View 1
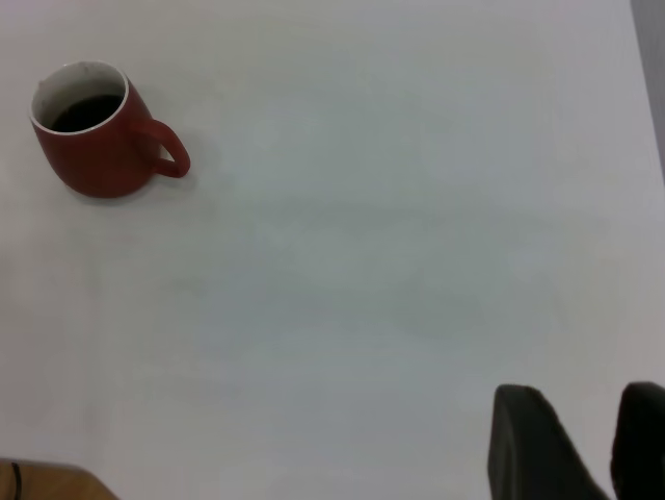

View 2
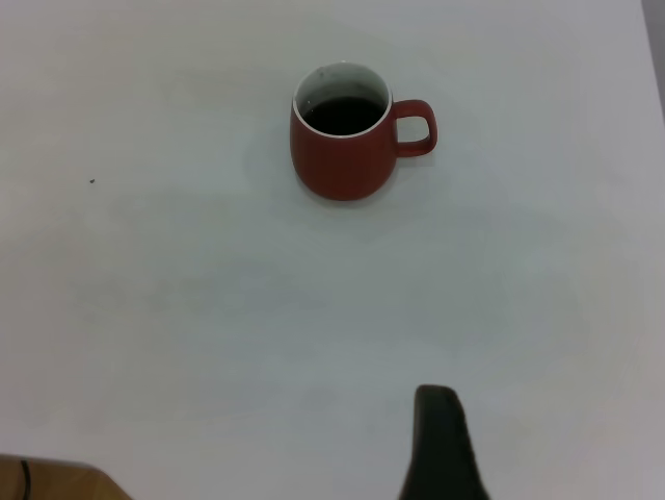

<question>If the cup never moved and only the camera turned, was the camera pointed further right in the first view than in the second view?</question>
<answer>yes</answer>
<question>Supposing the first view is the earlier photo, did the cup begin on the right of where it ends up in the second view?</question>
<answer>no</answer>
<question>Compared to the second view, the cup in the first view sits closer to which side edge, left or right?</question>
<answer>left</answer>
